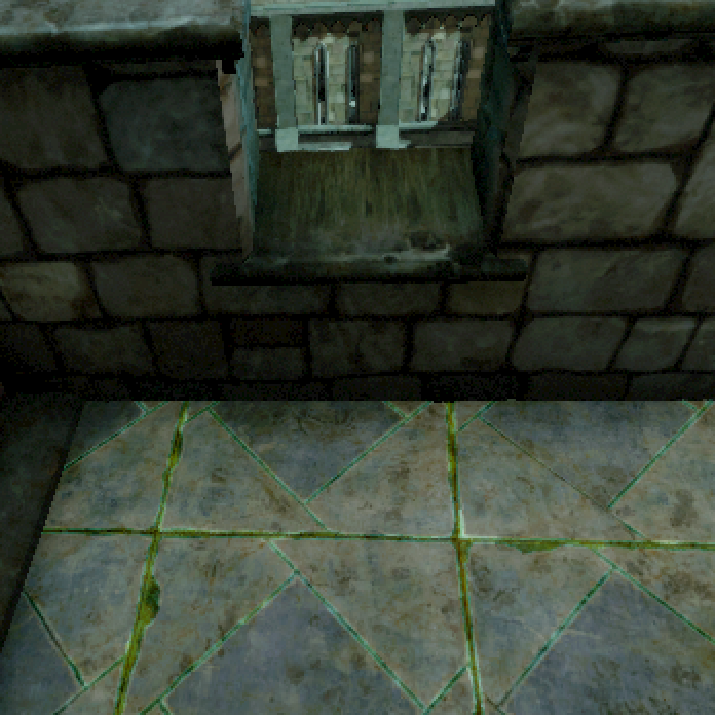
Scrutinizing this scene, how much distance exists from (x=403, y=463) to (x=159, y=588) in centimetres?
110

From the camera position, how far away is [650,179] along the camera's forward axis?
2.24m

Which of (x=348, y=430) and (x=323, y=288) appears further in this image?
(x=348, y=430)

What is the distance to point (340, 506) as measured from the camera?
2623mm

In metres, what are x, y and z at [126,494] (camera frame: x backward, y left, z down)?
(-2.63, 0.97, 0.57)

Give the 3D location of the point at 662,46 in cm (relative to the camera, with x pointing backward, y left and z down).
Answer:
(-194, -83, -85)

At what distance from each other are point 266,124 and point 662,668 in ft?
69.6

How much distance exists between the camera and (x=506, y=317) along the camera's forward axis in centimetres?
266

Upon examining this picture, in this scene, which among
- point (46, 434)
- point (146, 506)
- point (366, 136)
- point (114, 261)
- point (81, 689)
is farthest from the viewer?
point (366, 136)

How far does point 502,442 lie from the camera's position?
286 centimetres

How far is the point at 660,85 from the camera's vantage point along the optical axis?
2.01m

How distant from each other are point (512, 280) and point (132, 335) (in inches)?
60.0

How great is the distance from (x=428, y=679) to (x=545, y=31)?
1983mm

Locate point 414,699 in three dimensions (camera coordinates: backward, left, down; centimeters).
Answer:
(-214, -17, 111)

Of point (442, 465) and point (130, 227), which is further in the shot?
point (442, 465)

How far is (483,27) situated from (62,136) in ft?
65.6

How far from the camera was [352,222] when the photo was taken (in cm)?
254

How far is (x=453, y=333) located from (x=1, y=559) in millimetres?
1969

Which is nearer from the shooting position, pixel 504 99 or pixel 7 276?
pixel 504 99

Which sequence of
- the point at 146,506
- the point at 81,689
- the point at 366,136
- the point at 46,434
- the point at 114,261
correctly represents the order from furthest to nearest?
1. the point at 366,136
2. the point at 46,434
3. the point at 146,506
4. the point at 114,261
5. the point at 81,689

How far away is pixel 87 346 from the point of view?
2.70 meters

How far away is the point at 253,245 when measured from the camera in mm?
2467

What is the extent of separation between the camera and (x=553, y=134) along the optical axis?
2110 millimetres
